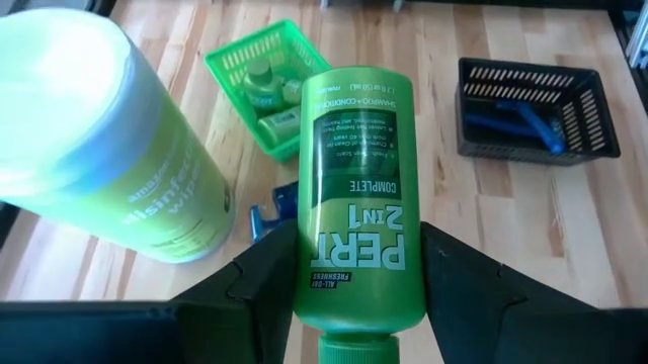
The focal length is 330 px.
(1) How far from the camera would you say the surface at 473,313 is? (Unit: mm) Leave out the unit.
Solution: 69
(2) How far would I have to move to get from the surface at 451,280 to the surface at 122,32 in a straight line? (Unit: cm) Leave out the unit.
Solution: 19.5
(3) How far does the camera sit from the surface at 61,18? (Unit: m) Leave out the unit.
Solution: 0.173
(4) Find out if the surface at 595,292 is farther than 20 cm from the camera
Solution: yes
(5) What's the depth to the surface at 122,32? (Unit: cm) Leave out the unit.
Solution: 17.1
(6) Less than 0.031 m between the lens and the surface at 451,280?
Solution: no
